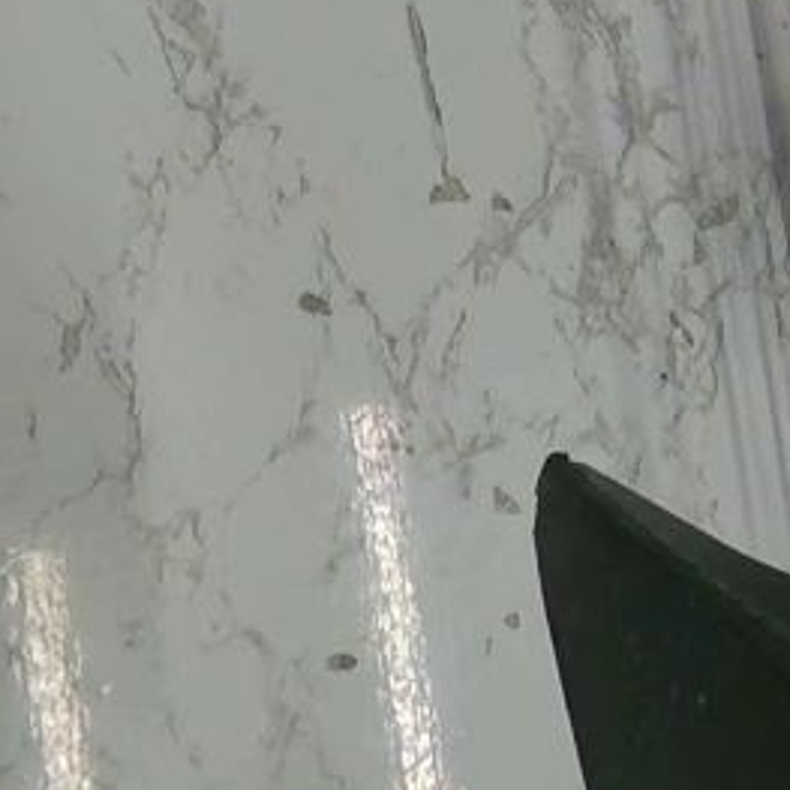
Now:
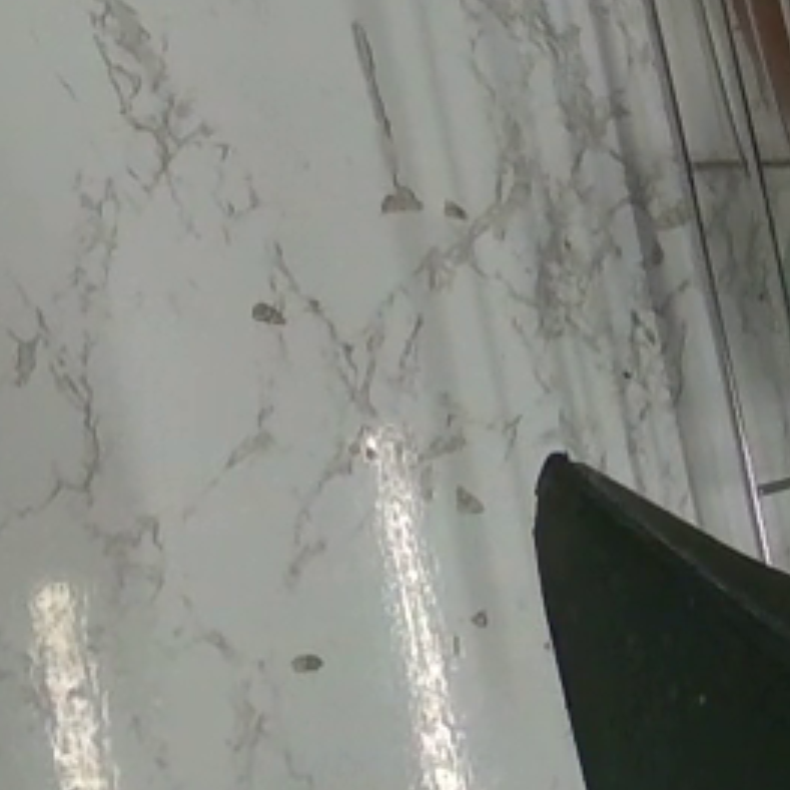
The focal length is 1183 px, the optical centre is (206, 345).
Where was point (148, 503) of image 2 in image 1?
[189, 495]
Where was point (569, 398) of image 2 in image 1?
[606, 398]
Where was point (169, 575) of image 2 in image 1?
[208, 569]
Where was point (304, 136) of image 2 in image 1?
[356, 121]
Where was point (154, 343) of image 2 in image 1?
[200, 331]
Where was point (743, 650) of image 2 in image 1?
on the gripper
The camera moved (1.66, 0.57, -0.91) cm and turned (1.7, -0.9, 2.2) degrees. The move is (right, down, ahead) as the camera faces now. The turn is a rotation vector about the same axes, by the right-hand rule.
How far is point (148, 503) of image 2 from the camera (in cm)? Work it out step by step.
Same point in image 1: (189, 495)
Lens distortion: small
Without the rotation = (189, 495) rotated by (-1.7, 0.9, -2.2) degrees = (214, 531)
Parallax in x = 214 - 148 = 66 px
Pixels from centre = 214 - 206 = 8 px
Depth = (focal length × move right - pixels from centre × move ahead) / parallax = (1183 × 1.66 - 8 × (-0.91)) / 66 = (1963.78 - (-7.28)) / 66 = 1971.06 / 66 = 29.9 cm
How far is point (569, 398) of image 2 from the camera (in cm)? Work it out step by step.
Same point in image 1: (606, 398)
Lens distortion: small
Without the rotation = (606, 398) rotated by (-1.7, 0.9, -2.2) degrees = (630, 418)
Parallax in x = 630 - 569 = 61 px
Pixels from centre = 630 - 206 = 424 px
Depth = (focal length × move right - pixels from centre × move ahead) / parallax = (1183 × 1.66 - 424 × (-0.91)) / 61 = (1963.78 - (-385.84)) / 61 = 2349.62 / 61 = 38.5 cm
